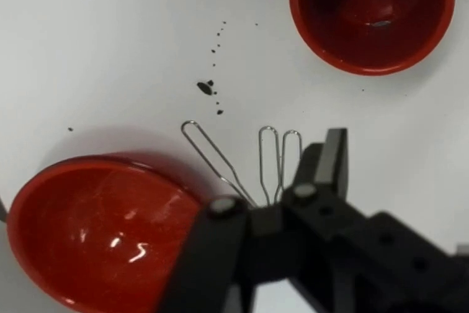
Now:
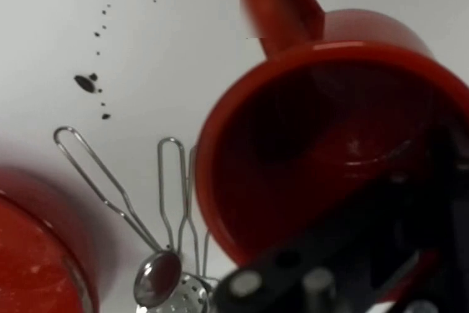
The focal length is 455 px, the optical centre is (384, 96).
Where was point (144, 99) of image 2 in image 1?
[248, 98]
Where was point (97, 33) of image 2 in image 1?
[213, 50]
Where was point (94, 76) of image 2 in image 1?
[211, 82]
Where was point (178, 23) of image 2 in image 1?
[274, 41]
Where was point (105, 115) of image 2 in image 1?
[219, 111]
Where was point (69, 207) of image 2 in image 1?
[192, 180]
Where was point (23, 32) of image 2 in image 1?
[158, 51]
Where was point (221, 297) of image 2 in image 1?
on the gripper
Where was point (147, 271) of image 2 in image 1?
hidden
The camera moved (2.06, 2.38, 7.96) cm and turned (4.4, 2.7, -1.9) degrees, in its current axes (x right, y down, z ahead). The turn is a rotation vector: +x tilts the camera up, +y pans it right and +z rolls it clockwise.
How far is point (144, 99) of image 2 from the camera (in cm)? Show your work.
Match in image 1: (248, 98)
Lens distortion: small
With the camera's turn undone = (248, 98) rotated by (-4.4, -2.7, 1.9) degrees = (223, 128)
Parallax in x = 223 − 144 = 79 px
Pixels from centre = 223 − 384 = -161 px
Depth = (focal length × move right − pixels from centre × move ahead) ÷ parallax = (455 × 2.06 − (-161) × 7.96) ÷ 79 = (937.3 − (-1281.56)) ÷ 79 = 2218.86 ÷ 79 = 28.1 cm
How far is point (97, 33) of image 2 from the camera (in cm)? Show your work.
Match in image 1: (213, 50)
Lens distortion: small
With the camera's turn undone = (213, 50) rotated by (-4.4, -2.7, 1.9) degrees = (190, 78)
Parallax in x = 190 − 97 = 93 px
Pixels from centre = 190 − 384 = -194 px
Depth = (focal length × move right − pixels from centre × move ahead) ÷ parallax = (455 × 2.06 − (-194) × 7.96) ÷ 93 = (937.3 − (-1544.24)) ÷ 93 = 2481.54 ÷ 93 = 26.7 cm
